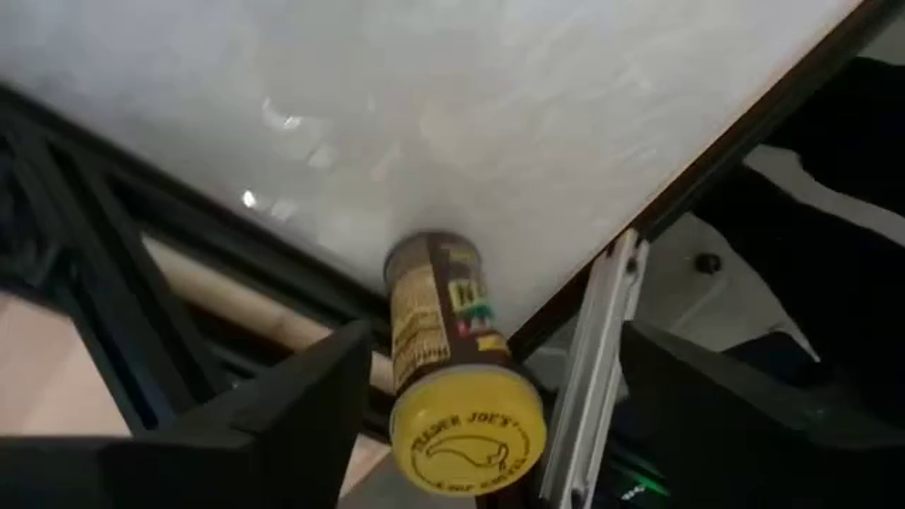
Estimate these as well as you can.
[INFO] side shift to align with the yellow lid at [464, 422]: left by 0.008 metres
[INFO] tool tip to the yellow lid at [464, 422] along axis: 0.017 metres
